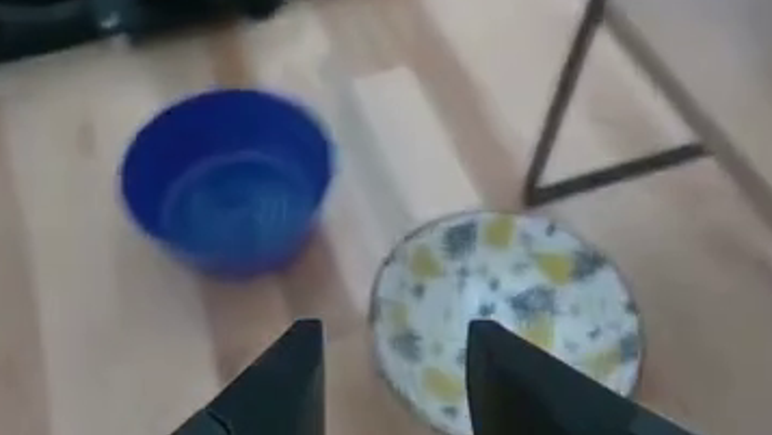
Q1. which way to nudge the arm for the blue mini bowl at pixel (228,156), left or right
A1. left

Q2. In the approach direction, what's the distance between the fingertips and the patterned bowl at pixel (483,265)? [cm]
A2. 23.2

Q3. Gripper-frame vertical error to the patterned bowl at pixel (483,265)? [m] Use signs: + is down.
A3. 0.090

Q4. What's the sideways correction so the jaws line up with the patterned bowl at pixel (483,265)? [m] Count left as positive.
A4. -0.067

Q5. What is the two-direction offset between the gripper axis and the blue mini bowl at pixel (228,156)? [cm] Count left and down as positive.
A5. [7.5, 6.0]

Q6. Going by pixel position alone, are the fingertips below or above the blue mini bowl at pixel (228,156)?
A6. below

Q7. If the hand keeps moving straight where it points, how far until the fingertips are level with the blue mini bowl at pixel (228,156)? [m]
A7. 0.329

